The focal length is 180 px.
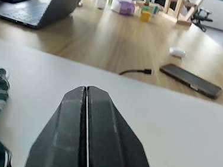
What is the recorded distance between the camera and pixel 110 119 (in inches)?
2.65

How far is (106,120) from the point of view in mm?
67

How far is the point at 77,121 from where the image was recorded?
0.064m

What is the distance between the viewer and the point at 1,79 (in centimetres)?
24.3

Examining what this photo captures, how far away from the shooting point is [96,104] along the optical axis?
2.91 inches

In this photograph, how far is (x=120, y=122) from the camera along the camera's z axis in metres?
0.068

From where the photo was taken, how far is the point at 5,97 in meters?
0.204

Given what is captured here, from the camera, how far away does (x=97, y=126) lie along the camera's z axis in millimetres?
64

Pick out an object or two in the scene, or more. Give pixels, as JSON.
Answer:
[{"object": "dark phone", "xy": [190, 79]}, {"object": "wooden desk", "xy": [127, 50]}]
